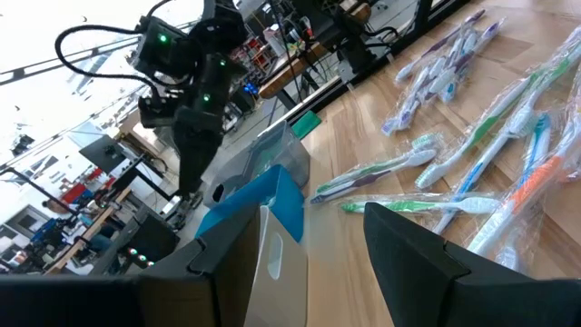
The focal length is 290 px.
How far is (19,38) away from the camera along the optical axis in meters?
3.238

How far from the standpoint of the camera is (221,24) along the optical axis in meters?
0.406

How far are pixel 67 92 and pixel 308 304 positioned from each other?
465.8 centimetres

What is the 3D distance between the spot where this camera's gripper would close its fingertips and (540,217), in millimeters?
184

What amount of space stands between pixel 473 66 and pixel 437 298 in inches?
15.84

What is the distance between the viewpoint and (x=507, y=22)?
15.43 inches

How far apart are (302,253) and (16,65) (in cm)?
455.4

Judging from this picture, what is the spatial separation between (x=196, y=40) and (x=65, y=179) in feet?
12.927

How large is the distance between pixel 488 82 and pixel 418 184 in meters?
0.159

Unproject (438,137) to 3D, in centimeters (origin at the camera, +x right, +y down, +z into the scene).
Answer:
(16.1, -3.2, 32.5)

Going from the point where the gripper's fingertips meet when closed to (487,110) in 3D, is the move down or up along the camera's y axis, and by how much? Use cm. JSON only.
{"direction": "up", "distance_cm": 7.7}

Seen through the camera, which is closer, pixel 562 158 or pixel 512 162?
pixel 562 158

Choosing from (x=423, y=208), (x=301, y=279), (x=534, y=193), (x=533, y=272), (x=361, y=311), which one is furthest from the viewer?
(x=301, y=279)

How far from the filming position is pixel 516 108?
0.280 m

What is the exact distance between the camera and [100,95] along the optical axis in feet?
12.957

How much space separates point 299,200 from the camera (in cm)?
42.3

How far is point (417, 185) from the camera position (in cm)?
29.1

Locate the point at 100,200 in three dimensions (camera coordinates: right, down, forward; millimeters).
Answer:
(-2080, 367, 3152)

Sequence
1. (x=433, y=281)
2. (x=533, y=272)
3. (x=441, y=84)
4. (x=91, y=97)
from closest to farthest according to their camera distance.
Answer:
1. (x=433, y=281)
2. (x=533, y=272)
3. (x=441, y=84)
4. (x=91, y=97)

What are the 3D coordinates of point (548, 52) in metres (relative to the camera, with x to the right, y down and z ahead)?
(0.268, -0.119, 0.304)

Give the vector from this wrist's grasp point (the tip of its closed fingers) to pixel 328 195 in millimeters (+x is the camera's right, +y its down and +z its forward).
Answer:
(37, 20, 281)

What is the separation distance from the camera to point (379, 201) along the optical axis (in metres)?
0.314

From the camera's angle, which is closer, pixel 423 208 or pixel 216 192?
pixel 423 208

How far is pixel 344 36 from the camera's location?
0.653 m

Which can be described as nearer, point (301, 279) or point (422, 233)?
point (422, 233)

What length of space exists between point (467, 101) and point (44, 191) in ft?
13.853

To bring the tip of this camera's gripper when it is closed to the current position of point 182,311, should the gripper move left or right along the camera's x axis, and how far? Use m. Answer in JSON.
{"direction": "left", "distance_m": 0.027}
